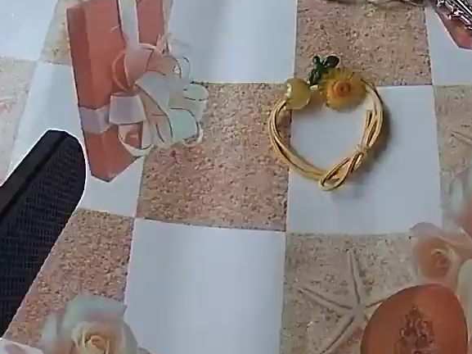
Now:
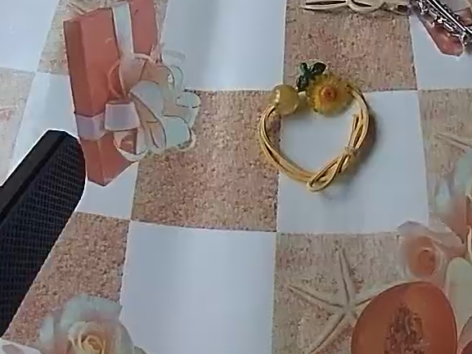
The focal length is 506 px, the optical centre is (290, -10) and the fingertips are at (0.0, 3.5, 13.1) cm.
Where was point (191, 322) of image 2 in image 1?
[198, 323]
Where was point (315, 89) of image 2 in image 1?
[328, 83]
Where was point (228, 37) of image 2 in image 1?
[237, 27]
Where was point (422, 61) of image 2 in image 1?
[438, 54]
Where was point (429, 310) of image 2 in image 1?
[441, 314]
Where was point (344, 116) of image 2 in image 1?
[357, 111]
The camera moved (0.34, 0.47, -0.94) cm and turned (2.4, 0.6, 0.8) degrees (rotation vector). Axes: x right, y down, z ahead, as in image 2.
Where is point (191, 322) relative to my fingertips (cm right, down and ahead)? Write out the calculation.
Match in image 1: (198, 323)
Lens distortion: large, but it mostly cancels out here
With the camera's turn undone = (198, 323) rotated by (-2.4, -0.6, -0.8) degrees = (195, 356)
Shift in y = 356 − 322 = 34 px
Pixels from centre = 356 − (-10) = 366 px
Depth = (focal length × move down − pixels from centre × move ahead) / shift = (506 × 0.47 − 366 × (-0.94)) / 34 = (237.82 − (-344.04)) / 34 = 581.86 / 34 = 17.1 cm
Right of the camera ≈ -4.0 cm
Down from the camera ≈ 13.5 cm
Offset = (right, down, depth) − fingertips = (-4.0, 13.5, 17.1) − (0.0, 3.5, 13.1) = (-4.0, 10.0, 4.0) cm
Would the fingertips close on that exact spot? no
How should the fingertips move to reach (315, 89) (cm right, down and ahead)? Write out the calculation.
Match in image 1: (328, 83)
Lens distortion: small
With the camera's turn undone = (328, 83) rotated by (-2.4, -0.6, -0.8) degrees = (324, 105)
Shift in y = 105 − 89 = 16 px
Pixels from centre = 105 − (-10) = 115 px
Depth = (focal length × move down − pixels from centre × move ahead) / shift = (506 × 0.47 − 115 × (-0.94)) / 16 = (237.82 − (-108.1)) / 16 = 345.92 / 16 = 21.6 cm
Right of the camera = (x − centre x) × depth / focal length = (315 − 290) × 21.6 / 506 = 1.1 cm
Down from the camera = (y − centre y) × depth / focal length = (89 − (-10)) × 21.6 / 506 = 4.2 cm
Offset = (right, down, depth) − fingertips = (1.1, 4.2, 21.6) − (0.0, 3.5, 13.1) = (1.1, 0.7, 8.5) cm
Would the fingertips close on that exact spot? no
